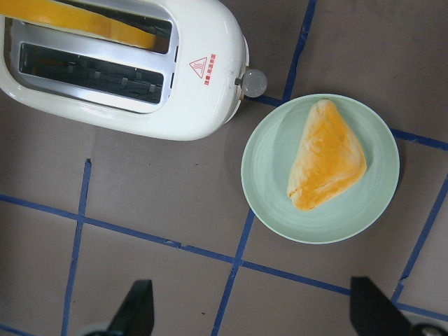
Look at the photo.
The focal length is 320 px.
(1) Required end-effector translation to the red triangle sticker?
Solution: 1.4 inches to the left, 5.2 inches up, 4.8 inches forward
